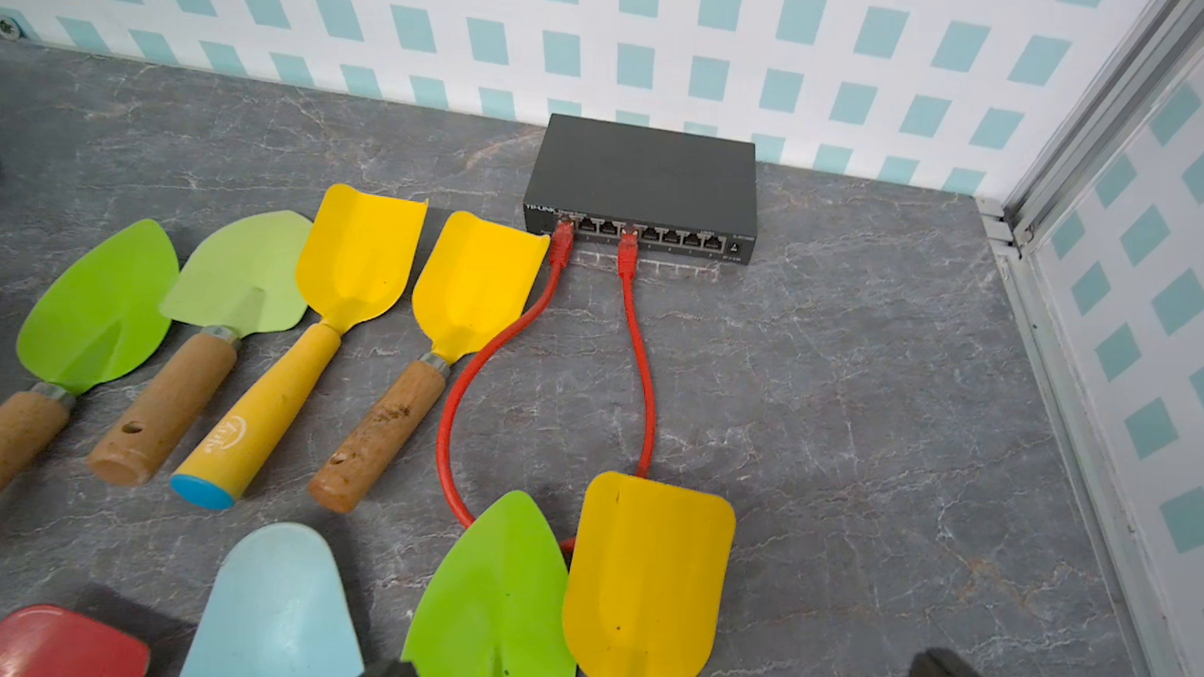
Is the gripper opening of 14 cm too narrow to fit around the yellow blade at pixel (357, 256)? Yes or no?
no
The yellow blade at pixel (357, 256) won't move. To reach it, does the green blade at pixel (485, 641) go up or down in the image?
up
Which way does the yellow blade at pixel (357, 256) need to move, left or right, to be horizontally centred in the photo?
right
